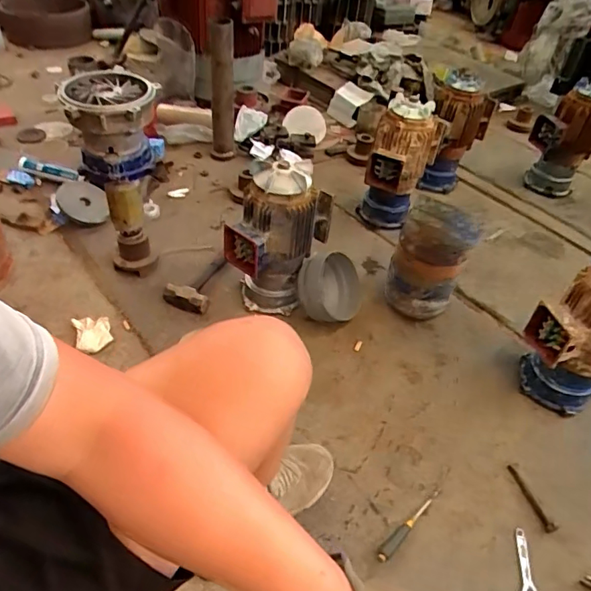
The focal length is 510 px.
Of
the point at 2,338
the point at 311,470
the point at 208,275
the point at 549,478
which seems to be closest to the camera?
the point at 2,338

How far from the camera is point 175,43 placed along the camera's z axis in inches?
88.72

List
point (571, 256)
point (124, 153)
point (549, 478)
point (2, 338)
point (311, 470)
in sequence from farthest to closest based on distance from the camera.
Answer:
point (571, 256)
point (124, 153)
point (549, 478)
point (311, 470)
point (2, 338)

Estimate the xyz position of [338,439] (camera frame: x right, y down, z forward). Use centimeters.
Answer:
(9.2, 31.0, 110.8)

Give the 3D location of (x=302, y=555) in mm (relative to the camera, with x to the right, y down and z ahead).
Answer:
(6, 209, 412)

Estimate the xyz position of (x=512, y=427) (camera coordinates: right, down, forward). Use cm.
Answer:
(49.5, 30.1, 117.4)

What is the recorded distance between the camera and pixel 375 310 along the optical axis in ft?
4.612

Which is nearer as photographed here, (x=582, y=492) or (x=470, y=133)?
(x=582, y=492)

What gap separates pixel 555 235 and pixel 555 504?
0.997 meters

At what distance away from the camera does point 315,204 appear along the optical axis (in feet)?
3.909

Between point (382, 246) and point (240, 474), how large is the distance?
4.445 ft

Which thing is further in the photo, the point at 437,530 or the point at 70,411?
the point at 437,530

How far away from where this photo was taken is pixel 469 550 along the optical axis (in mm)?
968

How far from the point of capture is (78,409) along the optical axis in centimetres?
37.8

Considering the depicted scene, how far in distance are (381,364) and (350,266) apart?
286 mm

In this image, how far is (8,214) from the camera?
168.1 cm

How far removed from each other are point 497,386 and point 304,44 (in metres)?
2.096

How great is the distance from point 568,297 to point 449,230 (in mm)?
286

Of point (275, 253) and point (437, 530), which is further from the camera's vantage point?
point (275, 253)

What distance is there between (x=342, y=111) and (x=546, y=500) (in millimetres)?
1850

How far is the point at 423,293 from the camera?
1.333 m

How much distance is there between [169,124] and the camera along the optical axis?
6.933 ft

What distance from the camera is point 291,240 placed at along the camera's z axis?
1217mm
